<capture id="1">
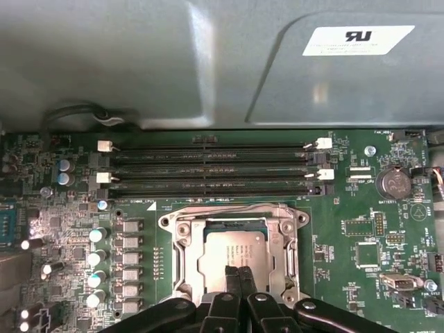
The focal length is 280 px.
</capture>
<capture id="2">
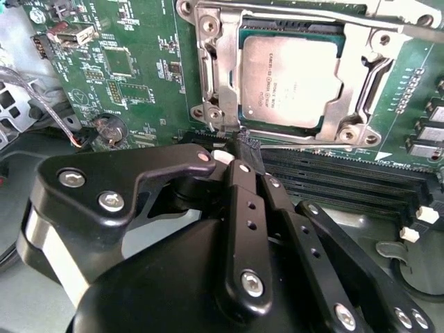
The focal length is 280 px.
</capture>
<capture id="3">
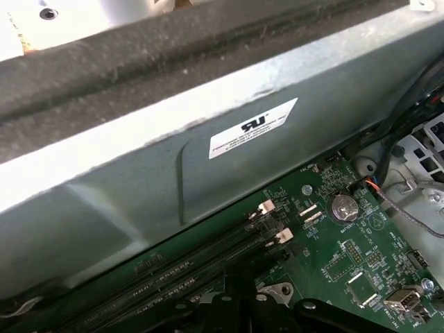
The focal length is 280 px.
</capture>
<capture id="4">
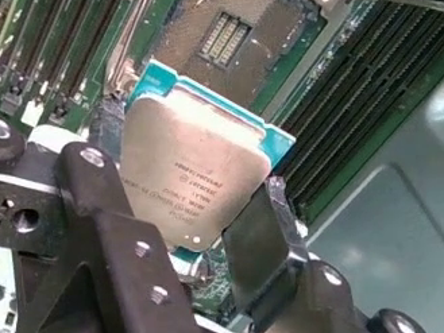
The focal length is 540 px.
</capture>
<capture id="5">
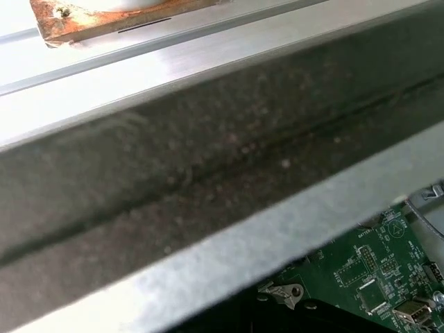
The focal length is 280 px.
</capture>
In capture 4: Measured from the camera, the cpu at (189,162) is 15.2 cm away.
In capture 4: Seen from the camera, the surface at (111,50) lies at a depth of 22.2 cm.
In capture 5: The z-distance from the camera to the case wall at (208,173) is 2.4 cm.
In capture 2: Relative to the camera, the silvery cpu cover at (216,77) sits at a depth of 13.4 cm.
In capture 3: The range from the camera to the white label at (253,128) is 8.5 cm.
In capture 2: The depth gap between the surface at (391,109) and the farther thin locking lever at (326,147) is 2.0 cm.
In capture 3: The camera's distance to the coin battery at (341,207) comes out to 19.1 cm.
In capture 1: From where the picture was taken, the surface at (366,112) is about 16.9 cm away.
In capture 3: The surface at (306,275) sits 17.7 cm from the camera.
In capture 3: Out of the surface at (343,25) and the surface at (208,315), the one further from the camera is the surface at (208,315).
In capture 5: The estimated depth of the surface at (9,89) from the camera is 19.3 cm.
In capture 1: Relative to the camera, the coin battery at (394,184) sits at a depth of 18.9 cm.
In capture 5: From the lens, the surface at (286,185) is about 2.6 cm away.
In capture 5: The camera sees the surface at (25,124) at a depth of 18.9 cm.
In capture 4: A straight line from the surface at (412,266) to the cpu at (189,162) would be 11.0 cm long.
